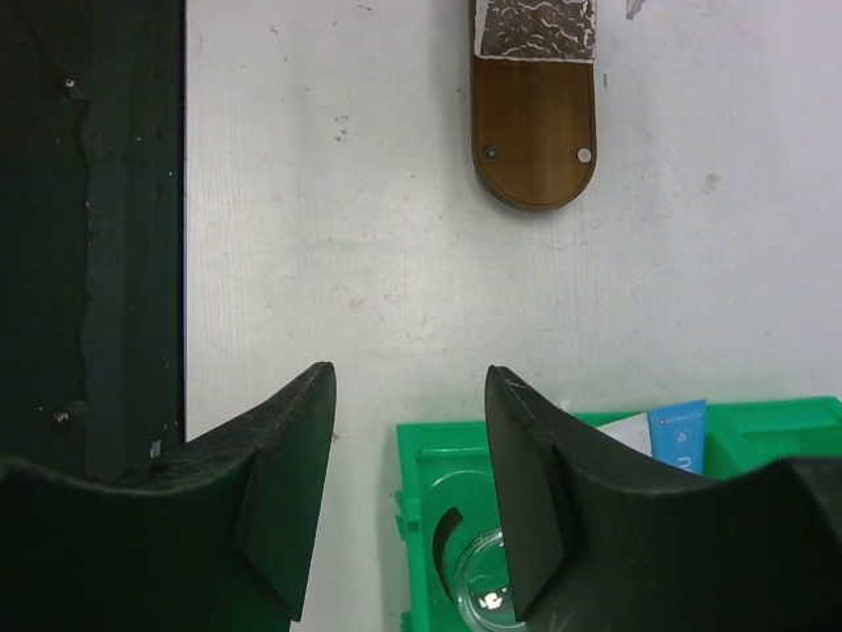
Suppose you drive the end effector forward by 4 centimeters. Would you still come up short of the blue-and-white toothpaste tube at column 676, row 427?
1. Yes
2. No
1
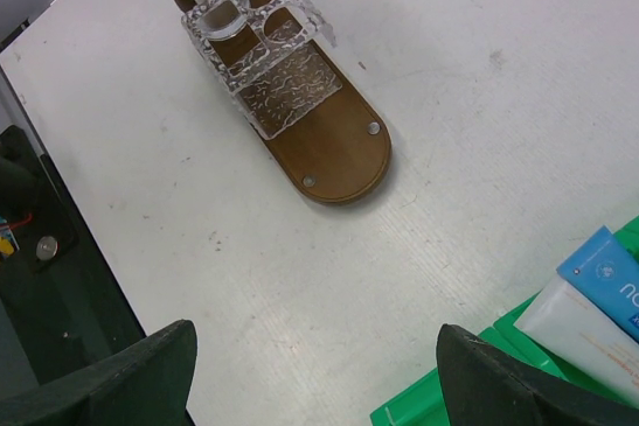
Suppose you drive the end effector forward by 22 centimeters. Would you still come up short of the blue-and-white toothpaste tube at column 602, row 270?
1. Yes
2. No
2
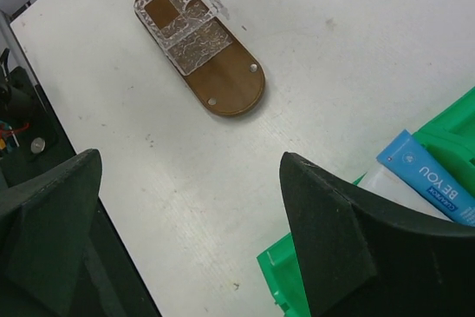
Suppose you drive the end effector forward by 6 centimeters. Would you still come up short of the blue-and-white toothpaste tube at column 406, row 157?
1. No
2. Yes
2
